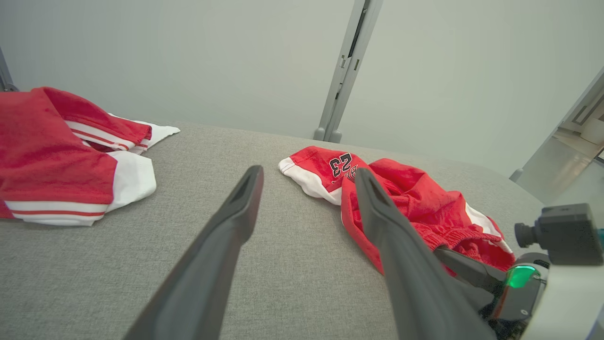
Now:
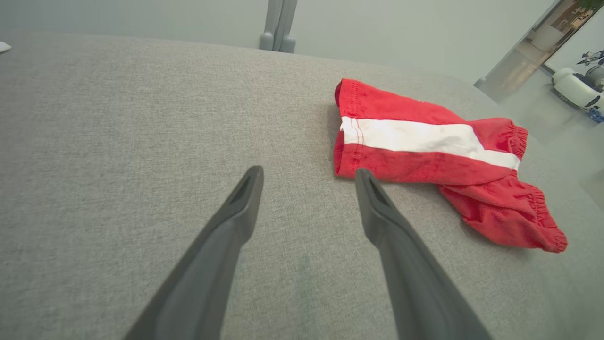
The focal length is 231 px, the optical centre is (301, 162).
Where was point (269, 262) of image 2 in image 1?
[326, 269]
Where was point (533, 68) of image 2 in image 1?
[587, 161]
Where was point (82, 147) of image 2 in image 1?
[223, 189]
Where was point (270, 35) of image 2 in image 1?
[322, 129]
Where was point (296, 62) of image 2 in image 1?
[344, 150]
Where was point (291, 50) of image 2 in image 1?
[338, 140]
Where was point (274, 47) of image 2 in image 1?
[324, 138]
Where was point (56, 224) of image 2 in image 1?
hidden
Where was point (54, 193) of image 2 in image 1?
[210, 210]
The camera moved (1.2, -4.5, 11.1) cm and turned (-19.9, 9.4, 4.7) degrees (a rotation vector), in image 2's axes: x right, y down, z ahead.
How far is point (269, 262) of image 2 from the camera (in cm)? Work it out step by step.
Same point in image 1: (326, 269)
Lens distortion: small
With the camera's turn undone = (326, 269) rotated by (19.9, -9.4, -4.7) degrees = (292, 181)
Disparity in y = 181 - 262 = -81 px
Pixels from centre = 181 - 162 = 19 px
Depth = (focal length · move down - pixels from centre · move ahead) / disparity = (231 · (-4.5) - 19 · 11.1) / (-81) = (-1039.5 - 210.9) / (-81) = -1250.4 / (-81) = 15.4 cm
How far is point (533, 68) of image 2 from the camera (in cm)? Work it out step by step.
Same point in image 1: (587, 161)
Lens distortion: too large to triangulate
Estimated depth ≈ 300.6 cm
